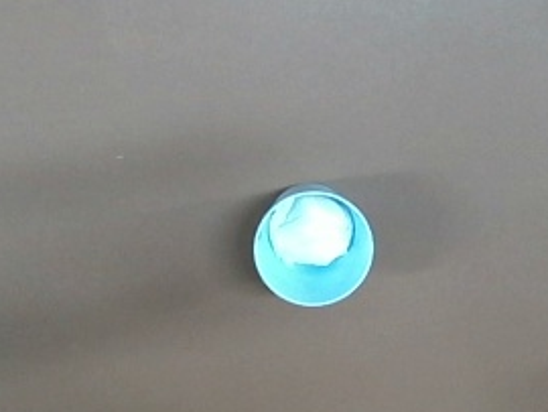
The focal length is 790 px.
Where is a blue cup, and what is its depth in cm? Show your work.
Pixel: (307, 281)
Endpoints: (271, 289), (354, 206)
Size in the image = √((354 - 271)² + (289 - 206)²) = 117 px
Physical size ≈ 8.4 cm
Depth = focal length · physical size / size in the image = 790 · 8.4 / 117 = 56.7 cm
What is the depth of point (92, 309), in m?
0.60
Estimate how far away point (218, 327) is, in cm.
60.4
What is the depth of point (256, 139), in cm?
56.9
